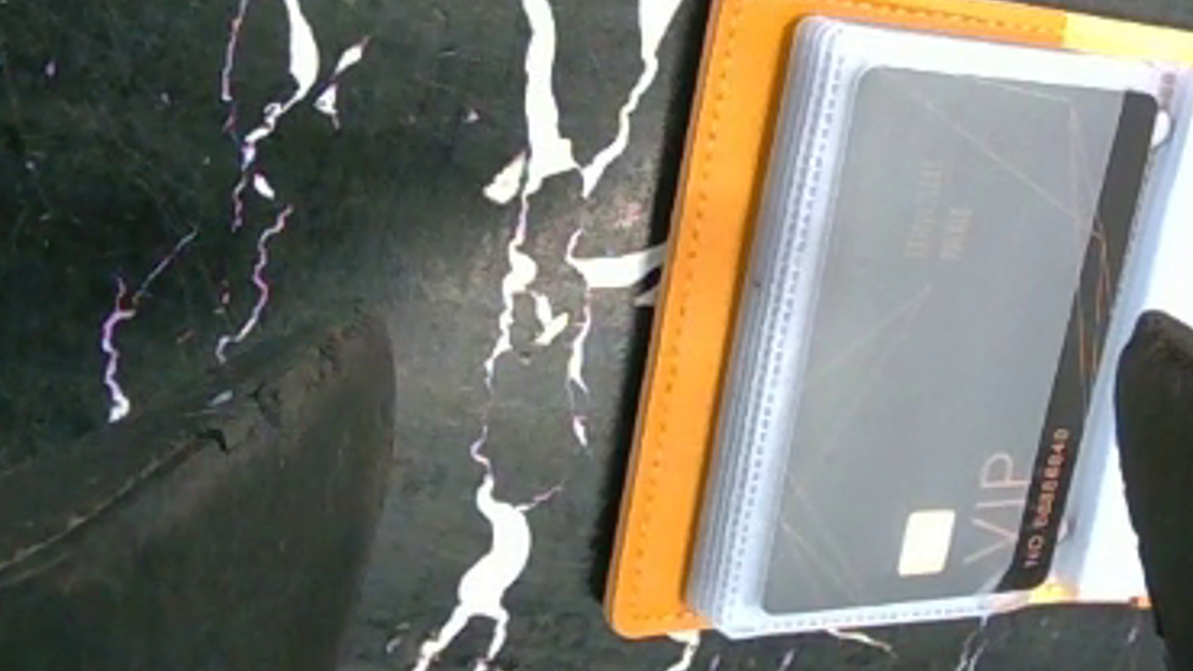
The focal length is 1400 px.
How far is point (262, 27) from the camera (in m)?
0.18
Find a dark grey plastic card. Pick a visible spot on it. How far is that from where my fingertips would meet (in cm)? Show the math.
Where the fingertips would meet: pixel (748, 338), depth ≈ 14.9 cm
Dark grey plastic card: pixel (991, 166), depth ≈ 20.7 cm
Forward = object depth - fingertip depth = 20.7 - 14.9 = 5.8 cm
Right of the fingertips ≈ 3.5 cm
Down from the fingertips ≈ -1.9 cm
Distance = √(forward² + right² + down²) = √(5.8² + 3.5² + (-1.9)²) = 7.0 cm
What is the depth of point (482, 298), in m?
0.20
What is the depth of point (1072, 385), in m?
0.22
